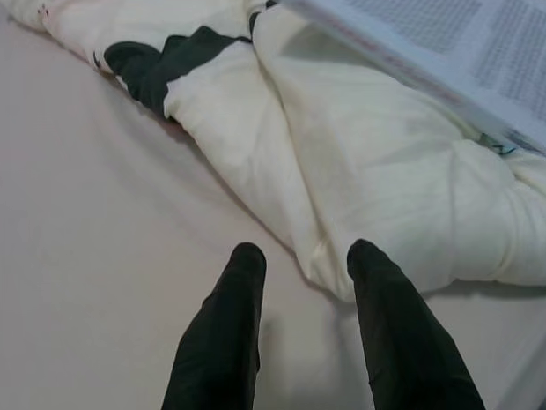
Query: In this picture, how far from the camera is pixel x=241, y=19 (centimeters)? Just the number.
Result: 32.5
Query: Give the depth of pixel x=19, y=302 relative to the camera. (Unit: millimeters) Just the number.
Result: 236
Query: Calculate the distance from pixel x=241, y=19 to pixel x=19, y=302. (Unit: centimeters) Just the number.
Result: 28.2
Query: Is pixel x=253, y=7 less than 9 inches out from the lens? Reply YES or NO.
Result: NO
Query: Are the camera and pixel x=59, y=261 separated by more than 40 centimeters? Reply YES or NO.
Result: NO
